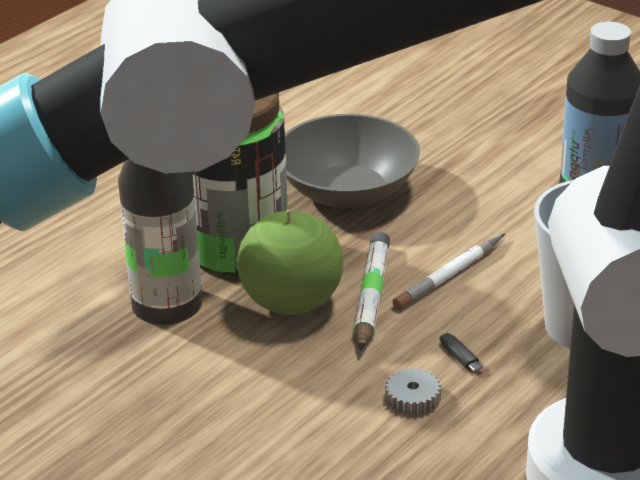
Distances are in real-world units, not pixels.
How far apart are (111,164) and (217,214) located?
0.347m

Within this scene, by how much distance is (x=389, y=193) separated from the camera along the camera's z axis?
1294mm

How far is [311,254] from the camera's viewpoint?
3.814ft

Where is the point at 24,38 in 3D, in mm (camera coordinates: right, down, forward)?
(-281, -191, 1564)

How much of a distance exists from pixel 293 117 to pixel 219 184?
0.254 m

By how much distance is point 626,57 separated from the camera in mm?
1256

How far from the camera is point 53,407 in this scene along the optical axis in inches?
44.29

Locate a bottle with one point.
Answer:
(160, 243)

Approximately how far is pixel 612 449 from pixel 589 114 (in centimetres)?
34.9

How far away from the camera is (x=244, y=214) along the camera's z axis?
1210 mm

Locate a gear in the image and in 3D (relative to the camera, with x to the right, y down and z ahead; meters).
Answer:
(413, 391), at (0.063, 0.103, 1.115)

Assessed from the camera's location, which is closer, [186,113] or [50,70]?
[186,113]

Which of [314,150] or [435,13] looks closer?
[435,13]

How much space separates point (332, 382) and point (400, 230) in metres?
0.191

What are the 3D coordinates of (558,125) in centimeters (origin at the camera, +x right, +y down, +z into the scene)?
(20.5, -9.8, 141.4)

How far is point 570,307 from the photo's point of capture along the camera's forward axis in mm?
1139

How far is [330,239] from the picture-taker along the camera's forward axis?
1.179 meters

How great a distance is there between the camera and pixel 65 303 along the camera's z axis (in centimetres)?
122.1

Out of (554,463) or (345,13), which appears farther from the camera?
(554,463)
